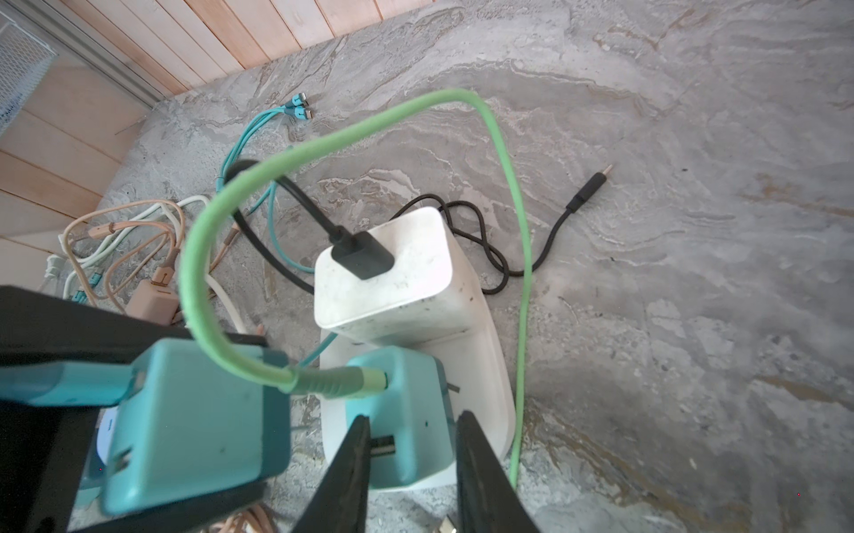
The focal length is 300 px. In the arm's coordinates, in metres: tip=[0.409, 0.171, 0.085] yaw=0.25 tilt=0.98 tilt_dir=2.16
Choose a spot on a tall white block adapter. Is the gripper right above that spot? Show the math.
Tall white block adapter: at (392, 299)
Going straight down, the gripper lands at: (402, 430)
Gap right in the image ≈ 0.003 m
Gap up in the image ≈ 0.035 m
Image right, in the arm's axes = (cos(yaw), sin(yaw)) = (cos(0.25), sin(0.25)) = (0.969, 0.247)
Image up, in the arm's axes = (-sin(yaw), cos(yaw)) = (-0.247, 0.969)
Move = gap right × image right + gap up × image up = 0.003 × (0.969, 0.247) + 0.035 × (-0.247, 0.969) = (-0.006, 0.035) m
Target = tip + move = (0.409, 0.171) + (-0.006, 0.035) = (0.403, 0.206) m
Distance to move = √((-0.006)² + 0.035²) = 0.036 m
Lined up (within 0.02 m)? 0.036 ≥ 0.02, so no
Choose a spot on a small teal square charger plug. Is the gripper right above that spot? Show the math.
Small teal square charger plug: at (415, 406)
Going straight down, the gripper lands at: (402, 430)
Gap right in the image ≈ 0.006 m
Gap up in the image ≈ 0.006 m
Image right, in the arm's axes = (cos(yaw), sin(yaw)) = (cos(0.25), sin(0.25)) = (0.969, 0.247)
Image up, in the arm's axes = (-sin(yaw), cos(yaw)) = (-0.247, 0.969)
Move = gap right × image right + gap up × image up = 0.006 × (0.969, 0.247) + 0.006 × (-0.247, 0.969) = (0.004, 0.007) m
Target = tip + move = (0.409, 0.171) + (0.004, 0.007) = (0.413, 0.178) m
Distance to move = √(0.004² + 0.007²) = 0.008 m
Lined up (within 0.02 m)? 0.008 < 0.02, so yes
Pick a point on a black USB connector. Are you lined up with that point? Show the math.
Black USB connector: at (364, 259)
Going straight down, the gripper lands at: (402, 430)
Gap right in the image ≈ -0.003 m
Gap up in the image ≈ 0.046 m
Image right, in the arm's axes = (cos(yaw), sin(yaw)) = (cos(0.25), sin(0.25)) = (0.969, 0.247)
Image up, in the arm's axes = (-sin(yaw), cos(yaw)) = (-0.247, 0.969)
Move = gap right × image right + gap up × image up = -0.003 × (0.969, 0.247) + 0.046 × (-0.247, 0.969) = (-0.014, 0.044) m
Target = tip + move = (0.409, 0.171) + (-0.014, 0.044) = (0.395, 0.215) m
Distance to move = √((-0.014)² + 0.044²) = 0.046 m
Lined up (within 0.02 m)? 0.046 ≥ 0.02, so no
